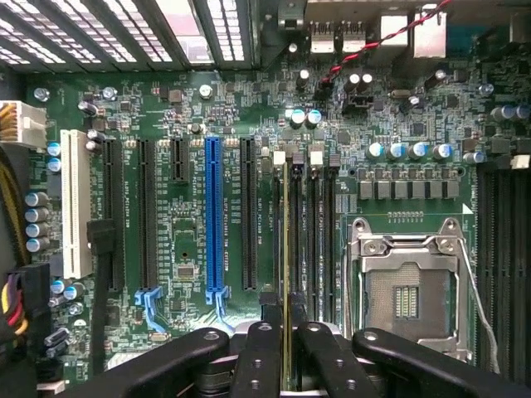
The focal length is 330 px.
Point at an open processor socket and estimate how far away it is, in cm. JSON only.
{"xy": [407, 290], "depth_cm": 20.0}
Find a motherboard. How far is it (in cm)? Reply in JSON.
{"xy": [182, 148], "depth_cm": 19.3}
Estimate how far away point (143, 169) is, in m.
0.195
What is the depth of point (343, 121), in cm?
20.1
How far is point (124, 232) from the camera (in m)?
0.201
